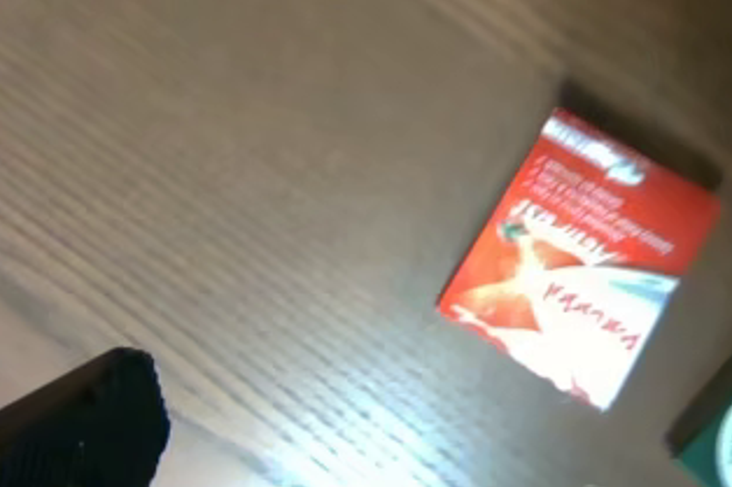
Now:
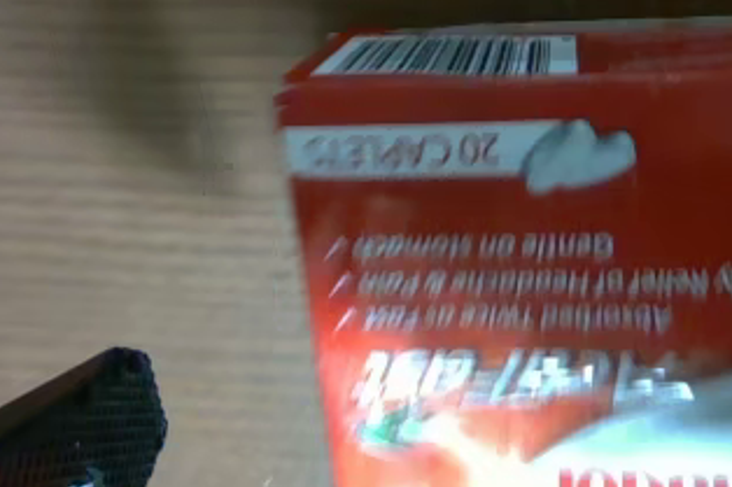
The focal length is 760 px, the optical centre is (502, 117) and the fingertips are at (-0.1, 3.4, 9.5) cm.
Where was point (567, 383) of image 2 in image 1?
[577, 245]
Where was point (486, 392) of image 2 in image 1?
[550, 234]
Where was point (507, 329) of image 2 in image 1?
[572, 215]
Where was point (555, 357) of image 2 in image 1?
[580, 233]
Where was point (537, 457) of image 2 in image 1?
[549, 270]
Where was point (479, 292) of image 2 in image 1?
[572, 197]
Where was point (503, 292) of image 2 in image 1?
[579, 201]
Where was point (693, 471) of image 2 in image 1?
[595, 304]
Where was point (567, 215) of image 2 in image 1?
[613, 188]
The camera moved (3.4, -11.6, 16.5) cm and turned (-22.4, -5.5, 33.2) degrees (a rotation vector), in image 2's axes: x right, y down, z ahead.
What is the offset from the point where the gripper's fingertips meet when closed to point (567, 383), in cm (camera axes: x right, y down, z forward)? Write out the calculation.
In image 1: (577, 245)
Lens distortion: small
Corrected for the turn = (577, 245) rotated by (22.4, 5.5, -33.2) degrees = (625, -127)
Shift in y = -127 − 383 = -510 px
Pixels from centre = -127 − 117 = -244 px
Depth = (focal length × move down − pixels from centre × move ahead) / shift = (760 × (-11.6) − (-244) × 16.5) / (-510) = (-8816 − (-4026)) / (-510) = -4790 / (-510) = 9.4 cm
Right of the camera = (x − centre x) × depth / focal length = (567 − 502) × 9.4 / 760 = 0.8 cm
Down from the camera = (y − centre y) × depth / focal length = (383 − 117) × 9.4 / 760 = 3.3 cm
From the fingertips = (right, down, depth) − fingertips = (0.8, 3.3, 9.4) − (-0.1, 3.4, 9.5) = (0.9, -0.1, -0.1) cm
Between the fingers? yes
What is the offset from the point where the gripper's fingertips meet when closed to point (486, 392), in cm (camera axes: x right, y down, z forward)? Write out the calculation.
In image 1: (550, 234)
Lens distortion: small
Corrected for the turn = (550, 234) rotated by (22.4, 5.5, -33.2) degrees = (595, -121)
Shift in y = -121 − 392 = -513 px
Pixels from centre = -121 − 117 = -238 px
Depth = (focal length × move down − pixels from centre × move ahead) / shift = (760 × (-11.6) − (-238) × 16.5) / (-513) = (-8816 − (-3927)) / (-513) = -4889 / (-513) = 9.5 cm
Right of the camera = (x − centre x) × depth / focal length = (486 − 502) × 9.5 / 760 = -0.2 cm
Down from the camera = (y − centre y) × depth / focal length = (392 − 117) × 9.5 / 760 = 3.4 cm
From the fingertips = (right, down, depth) − fingertips = (-0.2, 3.4, 9.5) − (-0.1, 3.4, 9.5) = (-0.1, 0.0, 0.0) cm
Between the fingers? yes
